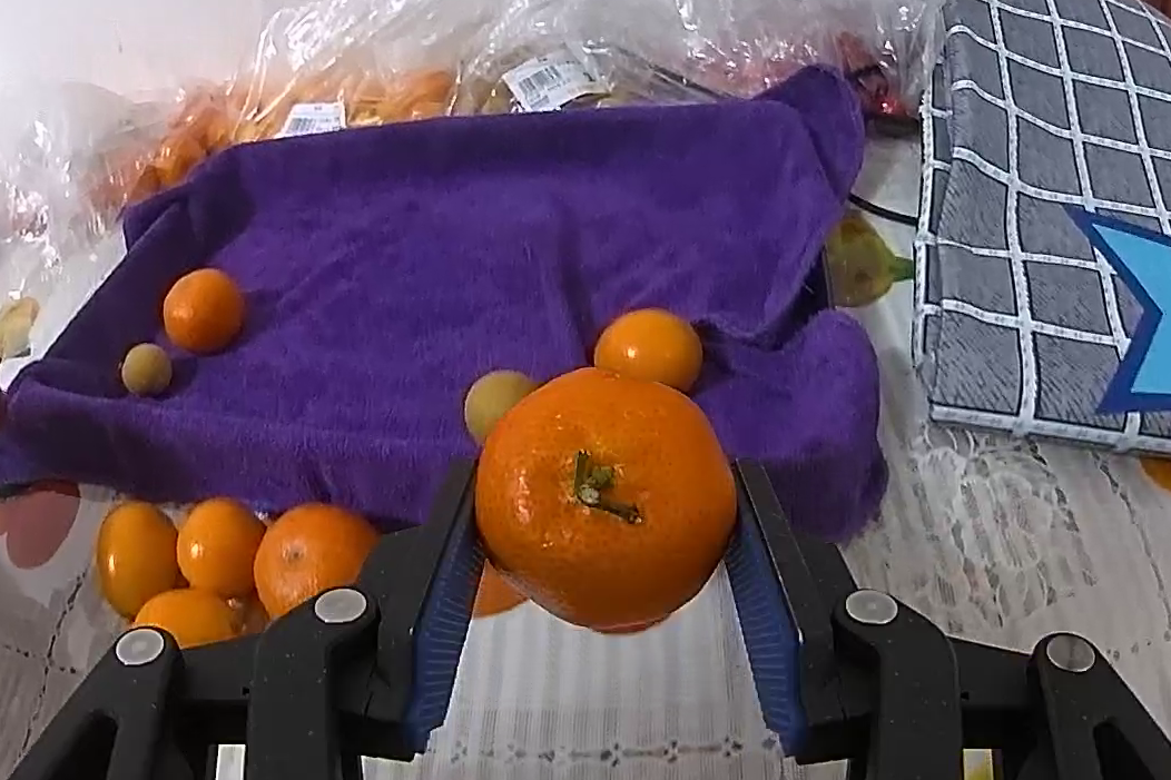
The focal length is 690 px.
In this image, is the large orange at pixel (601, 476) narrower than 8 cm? Yes.
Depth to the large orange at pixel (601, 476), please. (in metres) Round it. 0.10
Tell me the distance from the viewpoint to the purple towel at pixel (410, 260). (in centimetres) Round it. 31
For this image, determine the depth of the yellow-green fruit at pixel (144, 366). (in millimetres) 248
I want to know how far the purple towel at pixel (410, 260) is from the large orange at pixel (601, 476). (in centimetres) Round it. 23
